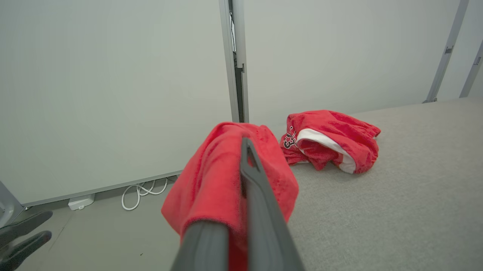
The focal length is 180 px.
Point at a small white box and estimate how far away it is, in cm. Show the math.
Pixel: (77, 202)
Edge pixels: (69, 205), (93, 200)
Span in the image = sqrt((93 - 69)^2 + (205 - 200)^2) = 25 px
Actual span: about 9.8 cm
Distance = focal length * actual span / span in the image = 180 * 9.8 / 25 = 70.6 cm
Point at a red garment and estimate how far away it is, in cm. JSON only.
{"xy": [327, 136], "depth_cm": 29.2}
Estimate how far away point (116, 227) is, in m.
0.680
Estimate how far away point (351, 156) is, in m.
0.280
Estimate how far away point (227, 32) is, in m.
0.618
